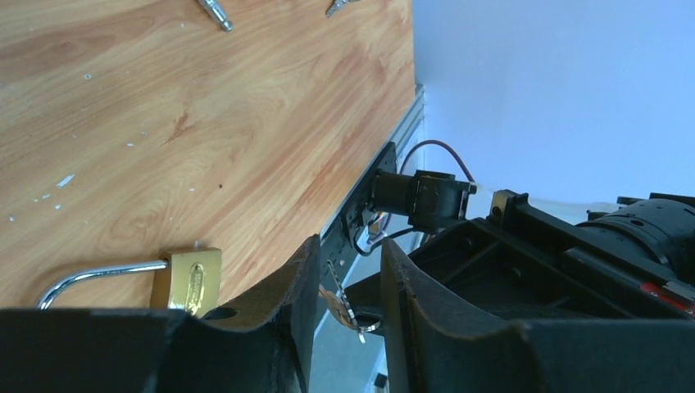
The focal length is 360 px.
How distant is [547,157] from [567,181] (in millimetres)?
70

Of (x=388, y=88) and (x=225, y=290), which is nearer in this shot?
(x=225, y=290)

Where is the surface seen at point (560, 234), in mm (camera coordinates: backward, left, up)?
(-163, -96, -16)

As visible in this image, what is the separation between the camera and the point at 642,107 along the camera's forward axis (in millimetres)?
598

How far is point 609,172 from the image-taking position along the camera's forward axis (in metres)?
0.686

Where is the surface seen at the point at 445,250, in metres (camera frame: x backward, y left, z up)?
(-0.186, -0.048, -0.027)

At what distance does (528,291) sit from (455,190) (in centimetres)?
32.9

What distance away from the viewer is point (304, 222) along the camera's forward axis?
0.398 m

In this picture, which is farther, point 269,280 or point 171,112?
point 171,112

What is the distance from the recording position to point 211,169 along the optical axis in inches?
10.32

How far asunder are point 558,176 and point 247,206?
0.673 metres

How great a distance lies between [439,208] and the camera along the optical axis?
0.481m

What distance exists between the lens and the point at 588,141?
668 mm

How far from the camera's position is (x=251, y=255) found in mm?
321

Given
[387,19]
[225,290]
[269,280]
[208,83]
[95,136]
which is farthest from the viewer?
[387,19]

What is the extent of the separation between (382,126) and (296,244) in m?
0.267

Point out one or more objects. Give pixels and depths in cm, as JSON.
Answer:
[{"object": "key", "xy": [344, 302], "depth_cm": 16.0}, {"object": "padlock", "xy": [187, 281], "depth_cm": 23.9}]

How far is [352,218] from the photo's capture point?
504 mm
